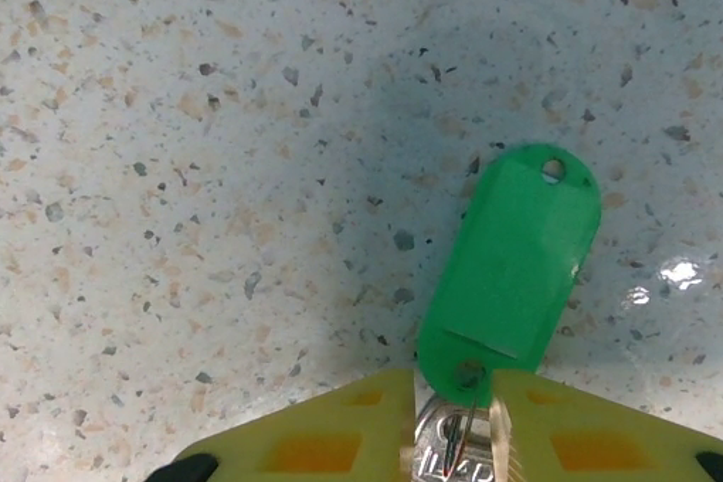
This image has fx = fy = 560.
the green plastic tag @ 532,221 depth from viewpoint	9.1 cm
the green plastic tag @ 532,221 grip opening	2.1 cm
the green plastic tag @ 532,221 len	4.8 cm
